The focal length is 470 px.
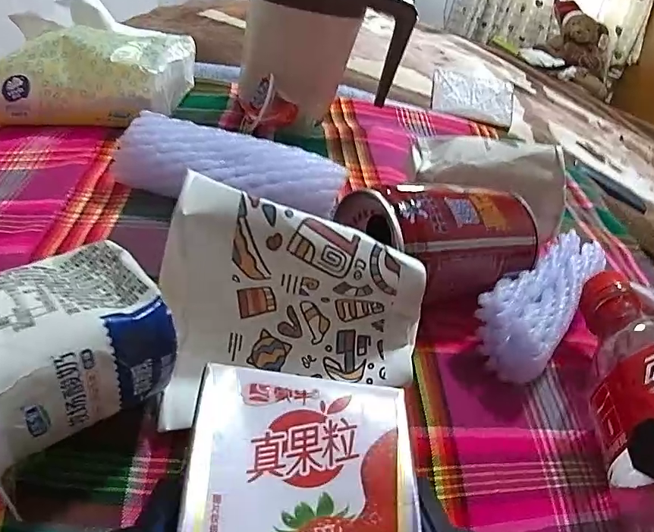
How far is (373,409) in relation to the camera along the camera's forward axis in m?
0.104

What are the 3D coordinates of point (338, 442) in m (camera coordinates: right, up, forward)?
(0.003, -0.038, 0.097)

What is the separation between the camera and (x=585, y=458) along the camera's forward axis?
0.159 metres

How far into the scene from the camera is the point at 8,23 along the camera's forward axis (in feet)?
3.198

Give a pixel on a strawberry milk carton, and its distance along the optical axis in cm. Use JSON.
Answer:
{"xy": [297, 520], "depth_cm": 8.3}

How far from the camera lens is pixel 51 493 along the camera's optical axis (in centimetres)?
10.3

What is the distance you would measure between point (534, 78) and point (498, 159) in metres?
1.513

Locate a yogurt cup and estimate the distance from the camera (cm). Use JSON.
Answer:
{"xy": [45, 354], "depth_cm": 9.0}

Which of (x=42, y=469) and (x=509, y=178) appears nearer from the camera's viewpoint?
(x=42, y=469)

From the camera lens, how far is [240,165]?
0.214 metres

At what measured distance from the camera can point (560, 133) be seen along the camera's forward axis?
0.898 m

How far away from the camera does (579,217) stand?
1.157 feet

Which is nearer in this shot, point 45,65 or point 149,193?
point 149,193

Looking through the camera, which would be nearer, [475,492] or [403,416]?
[403,416]

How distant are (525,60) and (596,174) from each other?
1.723 metres

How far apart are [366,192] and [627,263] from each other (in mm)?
258

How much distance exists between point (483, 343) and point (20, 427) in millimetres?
160

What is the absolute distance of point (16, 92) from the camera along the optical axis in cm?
25.4

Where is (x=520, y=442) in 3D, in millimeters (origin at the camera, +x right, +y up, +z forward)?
(75, -63, 158)
